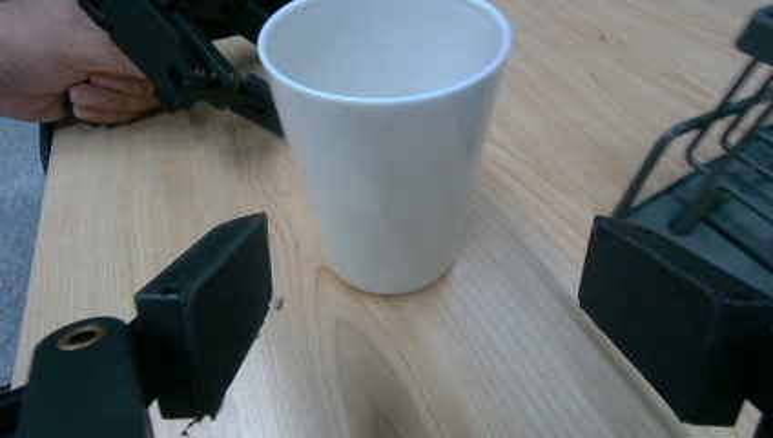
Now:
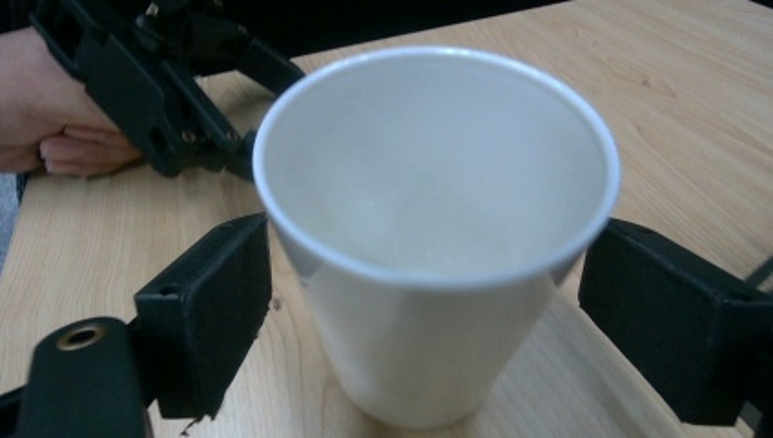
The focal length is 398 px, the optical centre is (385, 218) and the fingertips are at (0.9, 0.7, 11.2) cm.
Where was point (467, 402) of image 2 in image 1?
[438, 264]
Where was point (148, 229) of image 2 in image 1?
[164, 164]
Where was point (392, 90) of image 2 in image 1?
[361, 14]
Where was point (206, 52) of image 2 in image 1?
[207, 12]
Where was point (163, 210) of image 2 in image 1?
[175, 150]
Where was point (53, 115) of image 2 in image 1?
[82, 62]
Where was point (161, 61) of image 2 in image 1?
[172, 13]
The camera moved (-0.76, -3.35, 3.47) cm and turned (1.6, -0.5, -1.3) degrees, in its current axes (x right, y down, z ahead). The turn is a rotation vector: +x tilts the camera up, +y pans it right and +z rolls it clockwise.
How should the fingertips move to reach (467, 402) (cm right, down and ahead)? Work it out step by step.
Same point in image 1: (438, 264)
Lens distortion: small
Without the rotation = (438, 264) rotated by (-1.6, 0.5, 1.3) degrees = (441, 277)
Shift in y = 277 - 402 = -125 px
Pixels from centre = 277 - 218 = 59 px
Depth = (focal length · move down - pixels from centre · move ahead) / shift = (398 · (-3.35) - 59 · 3.47) / (-125) = (-1333.3 - 204.73) / (-125) = -1538.03 / (-125) = 12.3 cm
Right of the camera = (x - centre x) · depth / focal length = (467 - 385) · 12.3 / 398 = 2.5 cm
Down from the camera = (y - centre y) · depth / focal length = (402 - 218) · 12.3 / 398 = 5.7 cm
From the fingertips = (right, down, depth) - fingertips = (2.5, 5.7, 12.3) - (0.9, 0.7, 11.2) = (1.6, 5.0, 1.1) cm
Would closing now pinch that exact spot? no
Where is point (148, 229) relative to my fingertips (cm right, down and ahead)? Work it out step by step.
Same point in image 1: (164, 164)
Lens distortion: small
Without the rotation = (164, 164) rotated by (-1.6, 0.5, 1.3) degrees = (170, 171)
Shift in y = 171 - 229 = -58 px
Pixels from centre = 171 - 218 = -47 px
Depth = (focal length · move down - pixels from centre · move ahead) / shift = (398 · (-3.35) - (-47) · 3.47) / (-58) = (-1333.3 - (-163.09)) / (-58) = -1170.21 / (-58) = 20.2 cm
Right of the camera ≈ -12.2 cm
Down from the camera ≈ 0.5 cm
From the fingertips = (right, down, depth) - fingertips = (-12.2, 0.5, 20.2) - (0.9, 0.7, 11.2) = (-13.1, -0.2, 9.0) cm
Would closing now pinch that exact spot? no
